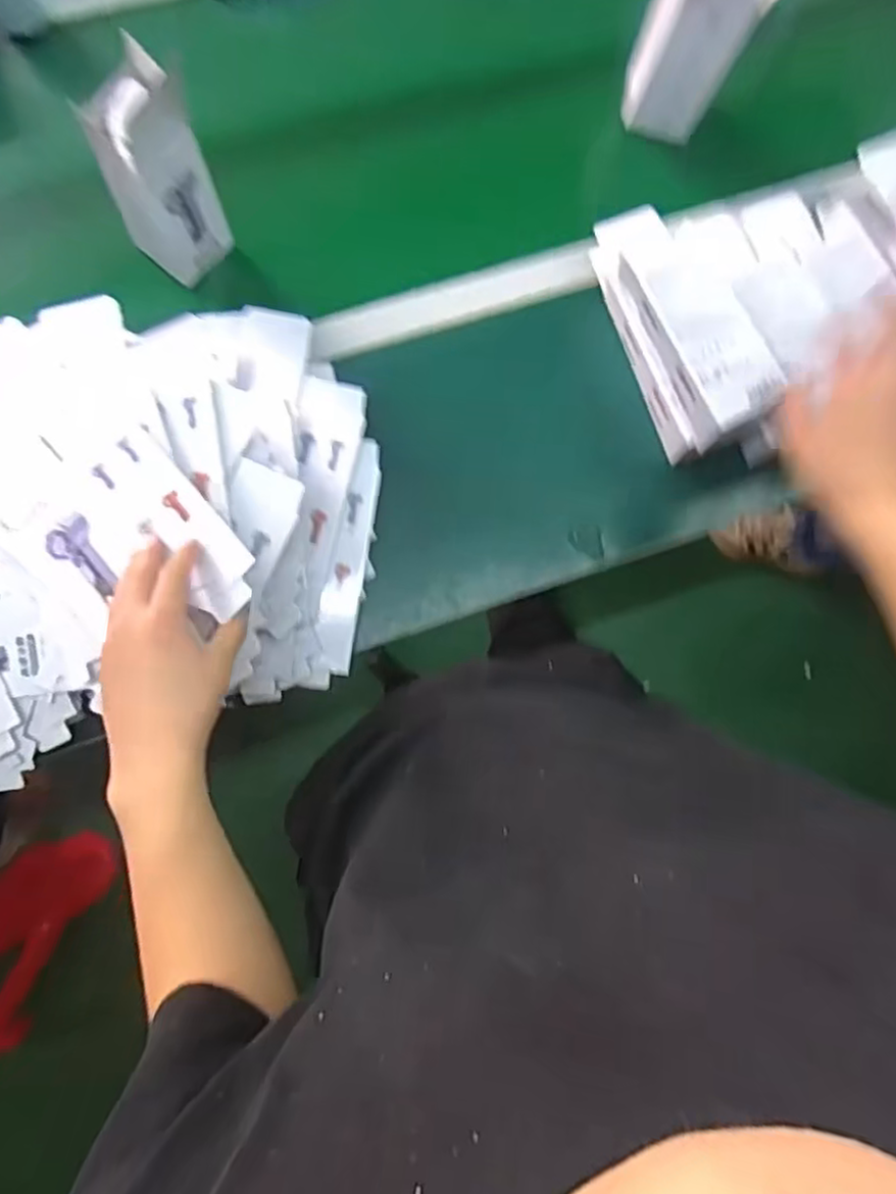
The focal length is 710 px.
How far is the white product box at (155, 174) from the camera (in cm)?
63.2
